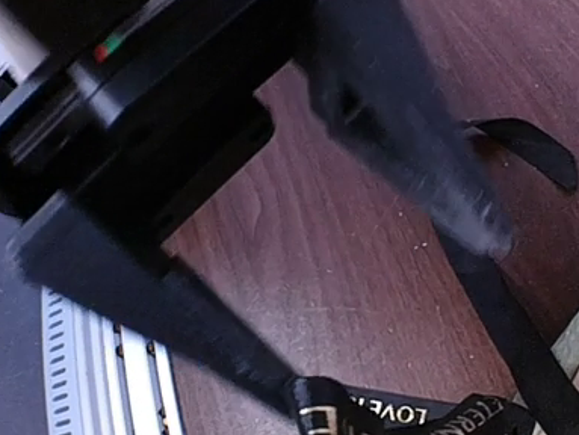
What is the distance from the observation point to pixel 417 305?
307 mm

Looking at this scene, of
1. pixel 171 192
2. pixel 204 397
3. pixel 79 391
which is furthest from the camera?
pixel 79 391

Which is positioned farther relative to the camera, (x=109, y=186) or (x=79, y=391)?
(x=79, y=391)

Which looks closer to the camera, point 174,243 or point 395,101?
point 395,101

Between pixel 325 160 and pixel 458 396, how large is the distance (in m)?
0.197

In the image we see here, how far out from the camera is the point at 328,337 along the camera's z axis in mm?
319

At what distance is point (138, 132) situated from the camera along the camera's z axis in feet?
0.341

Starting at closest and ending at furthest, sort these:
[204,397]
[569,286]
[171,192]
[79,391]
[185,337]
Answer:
1. [185,337]
2. [171,192]
3. [569,286]
4. [204,397]
5. [79,391]

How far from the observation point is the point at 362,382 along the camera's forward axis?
298mm

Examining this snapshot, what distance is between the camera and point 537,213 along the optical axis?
0.988ft

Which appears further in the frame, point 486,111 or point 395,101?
point 486,111

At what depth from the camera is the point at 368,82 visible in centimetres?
10.4

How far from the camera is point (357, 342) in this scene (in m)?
0.311

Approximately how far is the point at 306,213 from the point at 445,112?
0.267m

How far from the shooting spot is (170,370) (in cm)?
35.2

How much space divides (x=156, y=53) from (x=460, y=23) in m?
0.371

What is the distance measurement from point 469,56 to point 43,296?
0.425 metres

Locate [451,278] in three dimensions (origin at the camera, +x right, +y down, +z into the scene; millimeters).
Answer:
(100, 38, 305)

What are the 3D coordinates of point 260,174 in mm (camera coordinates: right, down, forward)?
(-23, -34, 402)

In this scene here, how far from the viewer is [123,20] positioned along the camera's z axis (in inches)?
3.96

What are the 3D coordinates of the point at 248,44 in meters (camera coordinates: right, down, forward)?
(-0.009, -0.038, 0.109)

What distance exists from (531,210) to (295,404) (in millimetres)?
259

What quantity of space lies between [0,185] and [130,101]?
0.037 m
